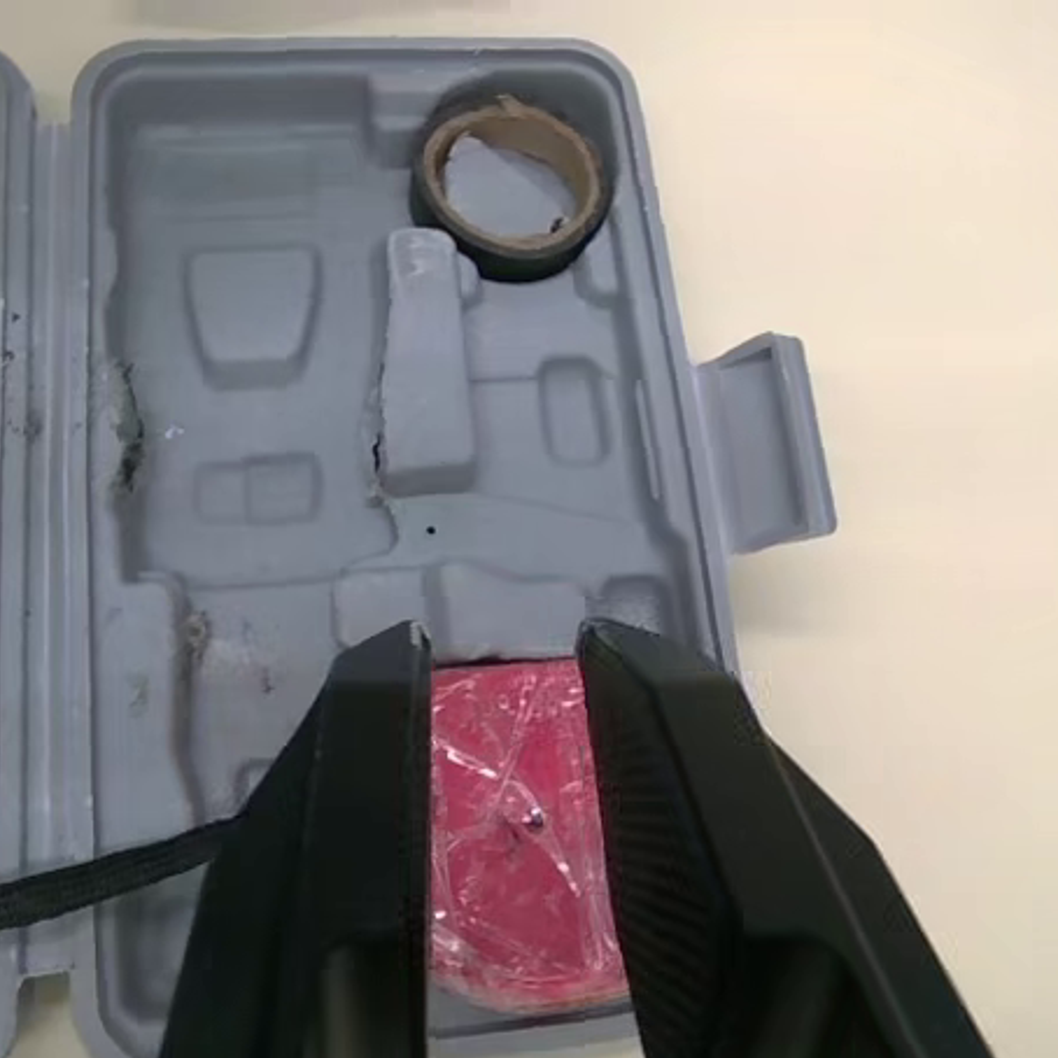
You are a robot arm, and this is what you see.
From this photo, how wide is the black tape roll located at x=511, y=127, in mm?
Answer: 45 mm.
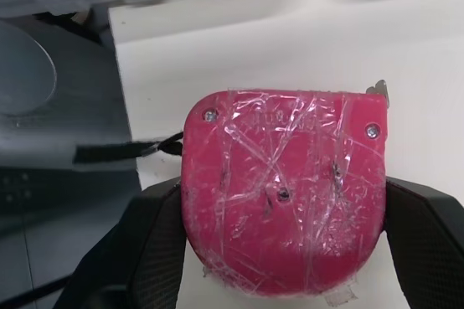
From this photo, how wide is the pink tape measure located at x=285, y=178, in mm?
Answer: 54 mm.
